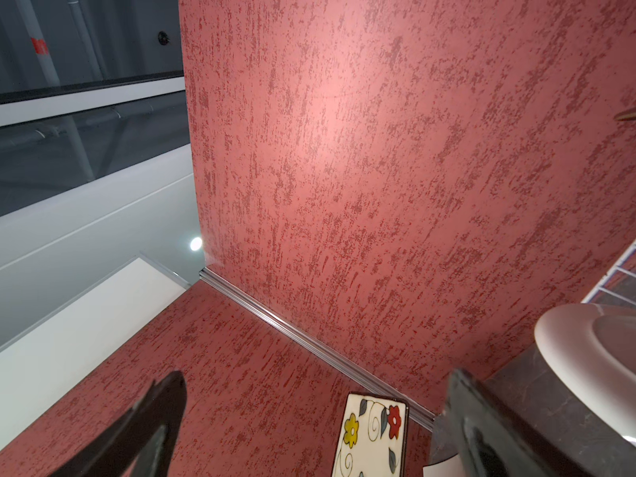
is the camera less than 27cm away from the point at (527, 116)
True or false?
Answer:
False.
